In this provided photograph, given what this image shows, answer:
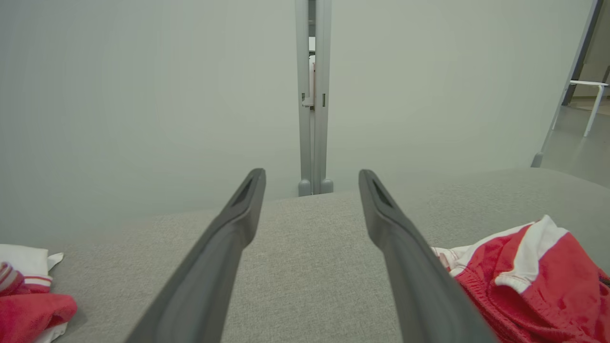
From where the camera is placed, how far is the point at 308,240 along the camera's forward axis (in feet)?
0.957

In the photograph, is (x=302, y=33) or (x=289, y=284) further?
(x=302, y=33)

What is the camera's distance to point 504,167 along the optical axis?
2.883ft

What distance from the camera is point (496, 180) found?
1.461 feet

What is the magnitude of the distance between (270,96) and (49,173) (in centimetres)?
58.5

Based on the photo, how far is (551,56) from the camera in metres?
0.729

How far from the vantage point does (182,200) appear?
2.147 ft

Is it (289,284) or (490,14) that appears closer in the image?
(289,284)

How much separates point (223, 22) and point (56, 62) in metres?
0.368

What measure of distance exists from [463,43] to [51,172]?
45.09 inches

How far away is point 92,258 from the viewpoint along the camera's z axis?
0.275m

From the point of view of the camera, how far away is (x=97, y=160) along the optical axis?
0.563 meters

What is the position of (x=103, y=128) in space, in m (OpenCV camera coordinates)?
(-0.483, -0.084, 0.539)

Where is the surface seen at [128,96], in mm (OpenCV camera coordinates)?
(-410, -156, 527)

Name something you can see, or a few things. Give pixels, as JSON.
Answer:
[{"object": "white stool", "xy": [593, 115]}]

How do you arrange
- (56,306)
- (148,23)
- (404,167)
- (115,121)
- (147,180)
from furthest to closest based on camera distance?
(404,167) → (147,180) → (115,121) → (148,23) → (56,306)

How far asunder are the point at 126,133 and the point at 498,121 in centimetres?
112.8

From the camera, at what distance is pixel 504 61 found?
697 mm
